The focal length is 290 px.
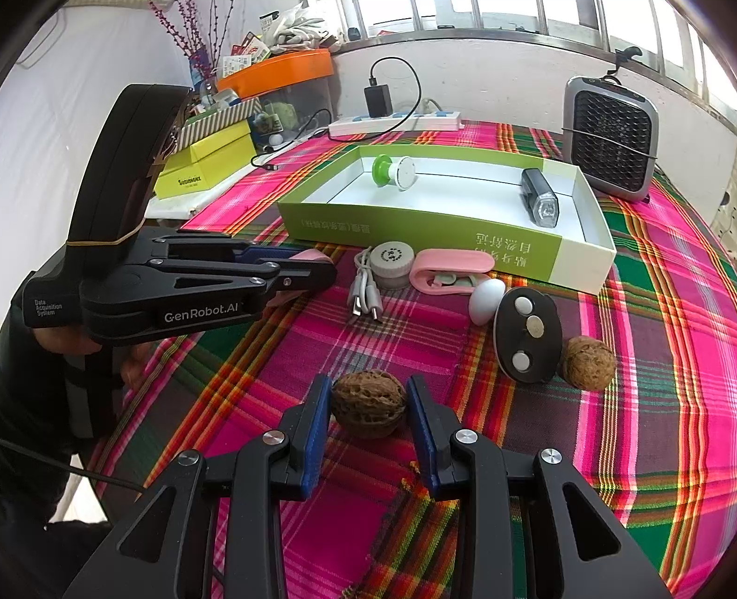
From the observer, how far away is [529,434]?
99 millimetres

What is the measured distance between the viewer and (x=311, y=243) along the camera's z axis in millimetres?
228

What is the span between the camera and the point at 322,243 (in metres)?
0.22

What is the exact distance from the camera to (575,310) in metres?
0.14

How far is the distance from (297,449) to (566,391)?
120 millimetres

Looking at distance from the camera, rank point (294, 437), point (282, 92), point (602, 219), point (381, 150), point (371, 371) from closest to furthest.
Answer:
1. point (294, 437)
2. point (371, 371)
3. point (602, 219)
4. point (381, 150)
5. point (282, 92)

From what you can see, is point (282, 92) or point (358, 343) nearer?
point (358, 343)

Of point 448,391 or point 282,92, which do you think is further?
point 282,92

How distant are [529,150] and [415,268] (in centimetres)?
33.6

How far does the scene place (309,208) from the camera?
0.649 ft

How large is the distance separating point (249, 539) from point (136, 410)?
0.17m

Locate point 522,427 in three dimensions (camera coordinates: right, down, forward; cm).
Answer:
(6.7, 5.5, 10.3)

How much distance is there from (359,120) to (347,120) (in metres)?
0.04

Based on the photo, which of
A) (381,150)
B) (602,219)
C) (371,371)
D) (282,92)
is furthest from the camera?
(282,92)

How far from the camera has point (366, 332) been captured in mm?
155

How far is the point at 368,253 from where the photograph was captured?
0.18 m

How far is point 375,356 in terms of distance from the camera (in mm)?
143

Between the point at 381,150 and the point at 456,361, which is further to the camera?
the point at 381,150

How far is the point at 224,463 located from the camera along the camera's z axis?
0.07 metres

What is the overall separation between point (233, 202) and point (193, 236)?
0.722ft

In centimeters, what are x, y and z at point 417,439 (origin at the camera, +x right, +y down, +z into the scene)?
(1.7, 4.7, 8.9)

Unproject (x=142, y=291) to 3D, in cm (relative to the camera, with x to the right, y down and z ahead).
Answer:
(-8.3, -0.4, 8.2)
